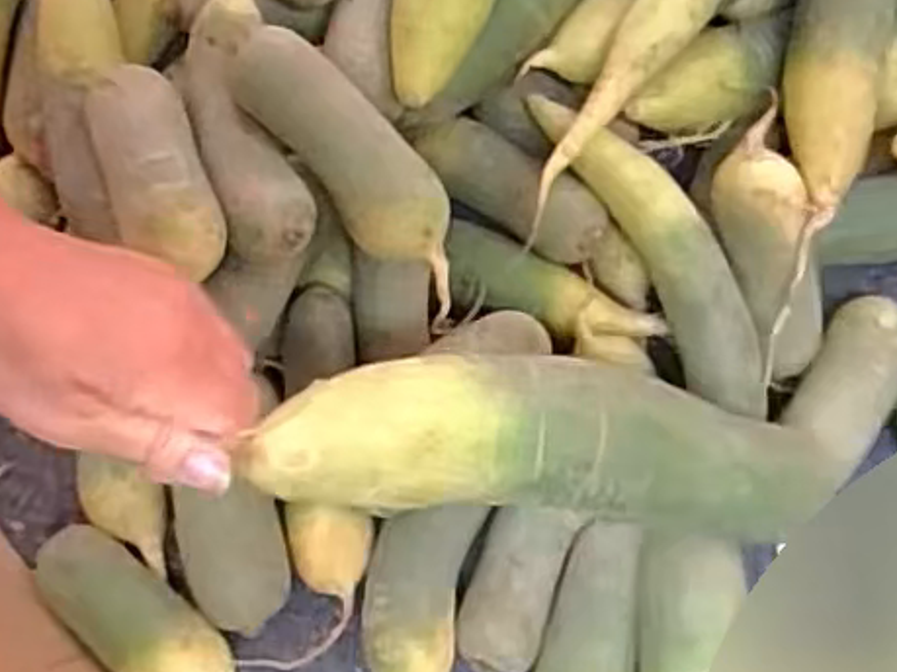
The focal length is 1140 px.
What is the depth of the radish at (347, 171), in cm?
58.7
